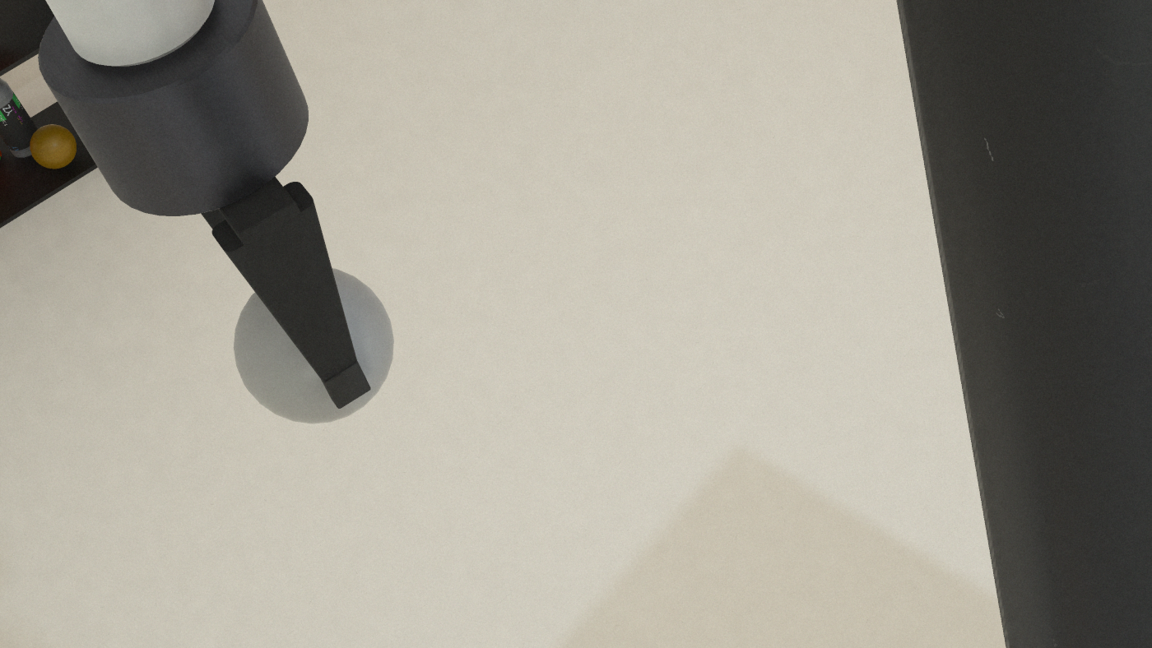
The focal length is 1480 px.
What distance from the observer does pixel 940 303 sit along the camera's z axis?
1.742m

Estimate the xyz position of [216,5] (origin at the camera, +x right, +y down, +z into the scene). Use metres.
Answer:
(-0.119, -0.106, 0.491)

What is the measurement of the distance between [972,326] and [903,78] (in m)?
1.826

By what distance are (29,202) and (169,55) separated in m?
1.871

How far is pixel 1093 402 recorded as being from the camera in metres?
0.223

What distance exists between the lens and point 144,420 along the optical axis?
6.218 feet

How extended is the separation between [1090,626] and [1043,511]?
33 millimetres

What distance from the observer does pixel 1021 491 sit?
0.257m

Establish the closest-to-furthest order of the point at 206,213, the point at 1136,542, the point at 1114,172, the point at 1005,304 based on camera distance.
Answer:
the point at 1114,172
the point at 1005,304
the point at 1136,542
the point at 206,213

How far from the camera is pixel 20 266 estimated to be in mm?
2138

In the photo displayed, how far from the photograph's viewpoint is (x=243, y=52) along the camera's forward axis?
481 millimetres

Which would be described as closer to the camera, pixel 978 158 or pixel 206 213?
pixel 978 158

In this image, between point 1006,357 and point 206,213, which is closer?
point 1006,357

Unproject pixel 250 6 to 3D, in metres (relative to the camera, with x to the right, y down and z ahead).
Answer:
(-0.107, -0.105, 0.487)

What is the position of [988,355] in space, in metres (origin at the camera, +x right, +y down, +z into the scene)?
(0.066, 0.005, 0.238)

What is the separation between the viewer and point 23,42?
2.103m

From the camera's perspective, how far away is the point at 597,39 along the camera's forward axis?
7.163 ft

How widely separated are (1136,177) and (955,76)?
2.7 cm

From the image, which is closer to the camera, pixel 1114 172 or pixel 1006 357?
pixel 1114 172

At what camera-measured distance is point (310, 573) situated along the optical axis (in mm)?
1690

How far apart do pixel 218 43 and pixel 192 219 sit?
170.4cm

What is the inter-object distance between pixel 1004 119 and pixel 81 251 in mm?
2088

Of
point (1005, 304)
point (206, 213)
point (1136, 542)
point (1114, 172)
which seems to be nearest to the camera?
point (1114, 172)
